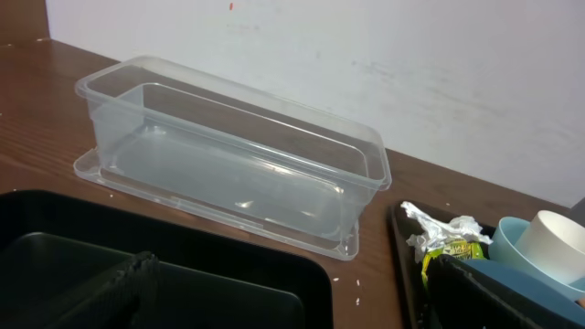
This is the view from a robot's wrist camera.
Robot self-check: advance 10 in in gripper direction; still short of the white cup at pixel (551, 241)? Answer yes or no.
No.
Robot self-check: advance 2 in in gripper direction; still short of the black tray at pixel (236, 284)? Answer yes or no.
Yes.
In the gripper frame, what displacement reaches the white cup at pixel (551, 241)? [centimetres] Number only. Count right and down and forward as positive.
29.0, 15.1, 18.9
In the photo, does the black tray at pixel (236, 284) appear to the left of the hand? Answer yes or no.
Yes.
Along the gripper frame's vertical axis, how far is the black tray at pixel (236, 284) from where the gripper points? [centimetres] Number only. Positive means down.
13.9
